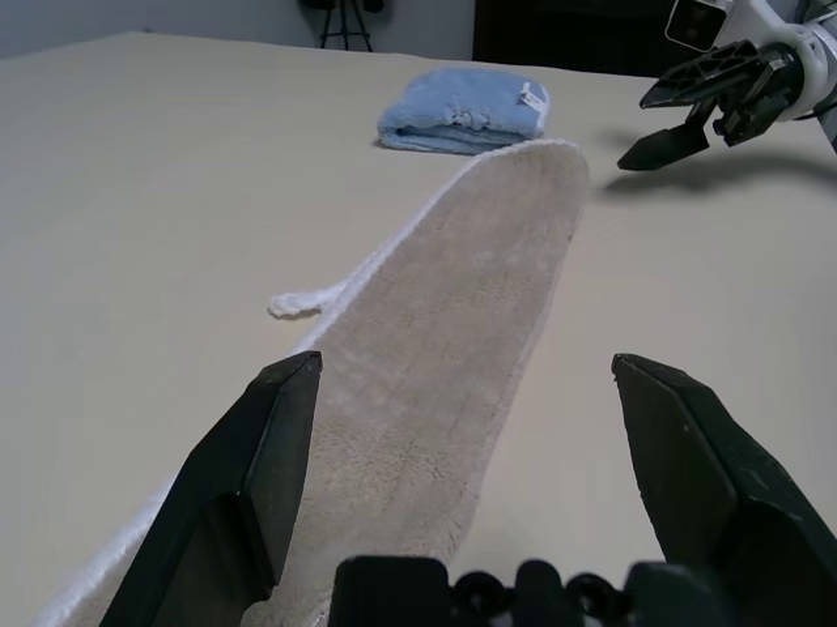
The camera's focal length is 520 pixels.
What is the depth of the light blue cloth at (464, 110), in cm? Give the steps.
Actual span ≈ 15.0 cm
Opposite edges: (391, 105), (545, 116)
Span in the image = √((545 - 391)² + (116 - 105)²) = 154 px
Distance from the camera = focal length · actual span / span in the image = 520 · 15.0 / 154 = 50.6 cm
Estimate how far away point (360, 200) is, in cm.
43.4
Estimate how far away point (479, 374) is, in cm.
26.5
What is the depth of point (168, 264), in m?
0.362
